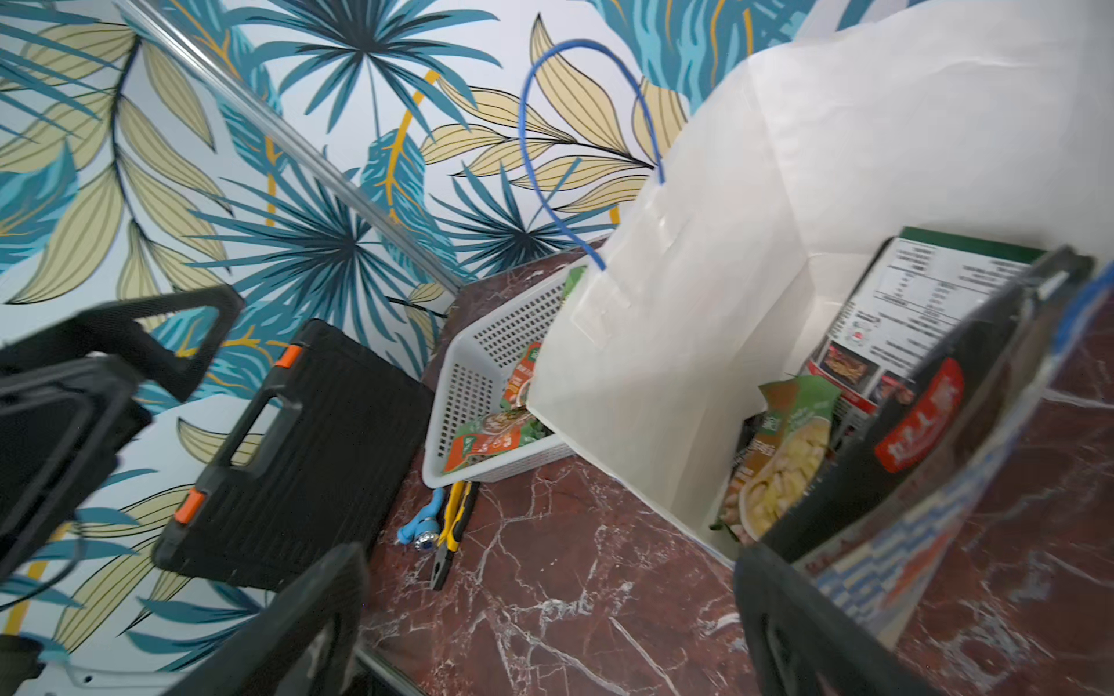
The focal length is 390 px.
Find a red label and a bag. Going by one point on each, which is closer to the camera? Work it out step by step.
Red label: at (911, 441), depth ≈ 15.6 cm
Bag: at (837, 146), depth ≈ 28.9 cm
Comparison: 15.6 < 28.9
Answer: red label
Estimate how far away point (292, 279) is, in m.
0.800
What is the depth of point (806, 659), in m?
0.070
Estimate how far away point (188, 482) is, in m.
0.650
